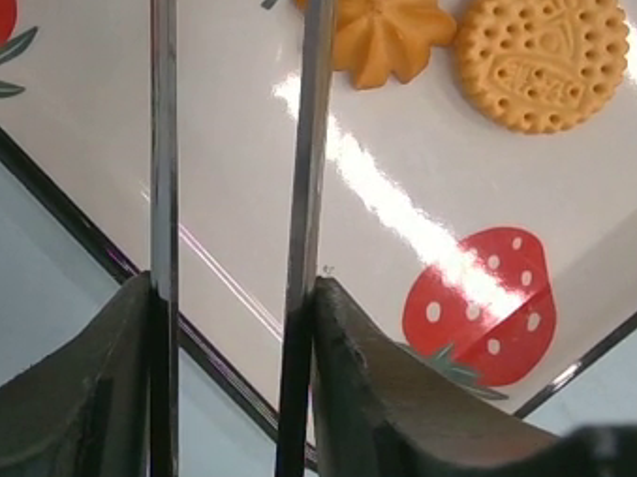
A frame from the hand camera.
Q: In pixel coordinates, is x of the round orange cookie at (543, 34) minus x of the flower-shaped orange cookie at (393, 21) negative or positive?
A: positive
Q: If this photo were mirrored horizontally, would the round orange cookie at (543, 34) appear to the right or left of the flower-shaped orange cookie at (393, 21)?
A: left
